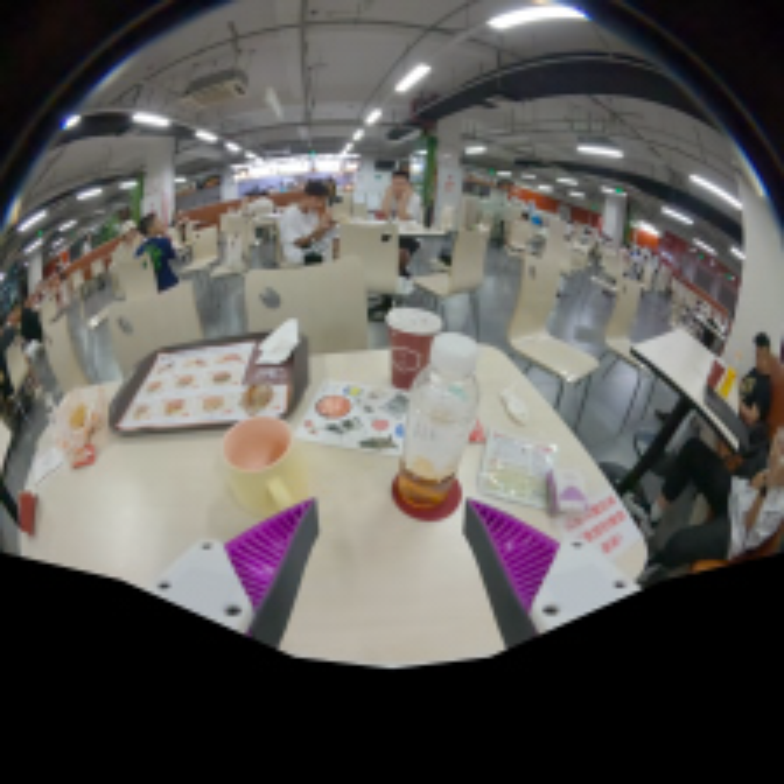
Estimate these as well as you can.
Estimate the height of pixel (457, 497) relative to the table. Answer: It's 0.0 cm up.
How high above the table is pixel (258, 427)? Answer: It's 7.7 cm up.
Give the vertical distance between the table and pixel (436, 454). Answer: Its height is 10.4 cm.
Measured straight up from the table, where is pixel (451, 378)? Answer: Its height is 18.3 cm.
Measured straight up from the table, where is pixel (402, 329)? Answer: It's 11.5 cm up.
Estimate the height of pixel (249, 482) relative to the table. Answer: It's 7.3 cm up.
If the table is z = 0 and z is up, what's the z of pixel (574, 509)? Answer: Its height is 1.6 cm.
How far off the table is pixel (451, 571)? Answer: Its height is 0.0 cm.
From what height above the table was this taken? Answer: It's 32.8 cm up.
